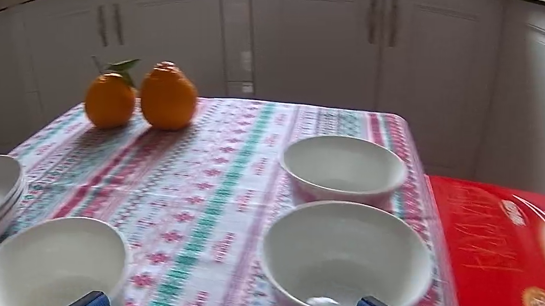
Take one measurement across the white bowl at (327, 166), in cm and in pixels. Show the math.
Physical size ≈ 11.1 cm
Edge pixels: (282, 167), (407, 171)
Size in pixels = √((407 - 282)² + (171 - 167)²) = 125 px
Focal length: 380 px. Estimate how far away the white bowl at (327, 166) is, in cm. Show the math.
Distance = focal length · physical size / size in pixels = 380 · 11.1 / 125 = 33.7 cm
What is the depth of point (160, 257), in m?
0.310
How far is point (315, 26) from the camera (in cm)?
98.5
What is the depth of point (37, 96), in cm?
130.0
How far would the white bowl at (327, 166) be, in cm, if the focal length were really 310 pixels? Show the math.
Distance = focal length · physical size / size in pixels = 310 · 11.1 / 125 = 27.5 cm
